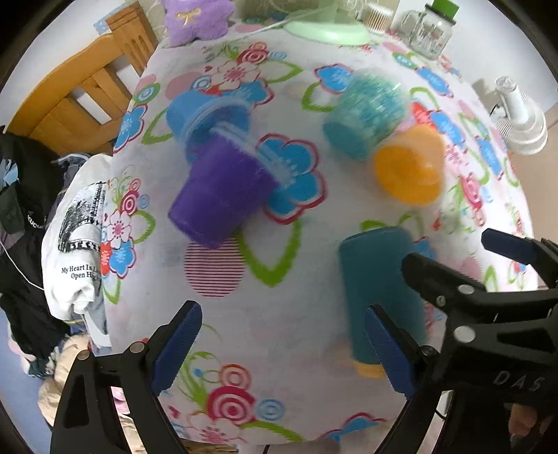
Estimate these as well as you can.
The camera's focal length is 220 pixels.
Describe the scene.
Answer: Several colorful cups, some lying on their sides, are spread over a surface with a bright flower pattern. A black gripper reaches in from the lower edge and right side of the view. A wooden chair and some clothing or bags can be seen off to the left.
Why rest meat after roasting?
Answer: Resting helps the meat keep more of its juices when it is sliced.
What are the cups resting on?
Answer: A white floral-patterned tablecloth
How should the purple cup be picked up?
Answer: Grip it gently around its sides
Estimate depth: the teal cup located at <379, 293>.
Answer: The depth is 13.3cm.
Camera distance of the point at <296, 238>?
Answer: About 19.0cm from the camera.
